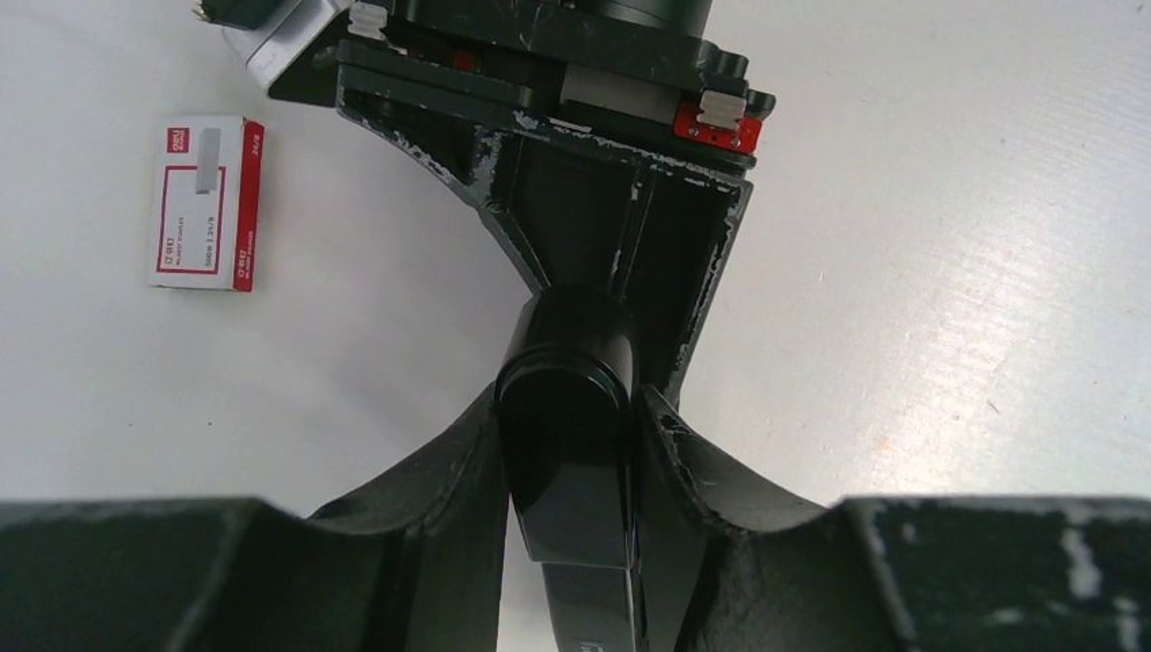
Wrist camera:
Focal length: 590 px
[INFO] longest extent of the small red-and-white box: 0.068 meters
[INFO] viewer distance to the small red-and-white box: 0.227 meters
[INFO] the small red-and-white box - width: 0.040 meters
